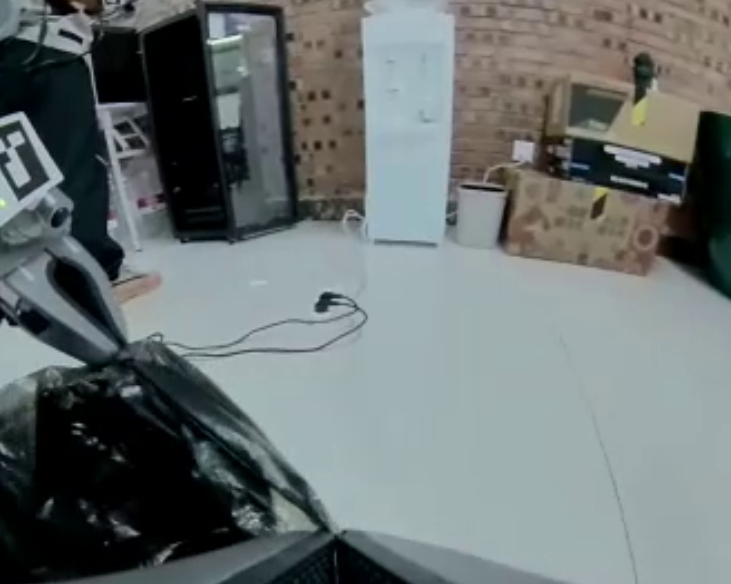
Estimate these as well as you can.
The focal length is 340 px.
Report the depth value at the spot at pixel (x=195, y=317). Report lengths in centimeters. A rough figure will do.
around 88 cm
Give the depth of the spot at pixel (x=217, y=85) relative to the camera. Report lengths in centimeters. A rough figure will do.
around 131 cm
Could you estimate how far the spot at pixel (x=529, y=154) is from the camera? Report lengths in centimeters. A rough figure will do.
around 151 cm
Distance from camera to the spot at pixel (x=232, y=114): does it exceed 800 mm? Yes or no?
yes
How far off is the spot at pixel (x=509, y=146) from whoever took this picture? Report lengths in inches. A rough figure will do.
around 60 in
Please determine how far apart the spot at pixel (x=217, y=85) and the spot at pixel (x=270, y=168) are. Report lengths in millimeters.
around 451 mm
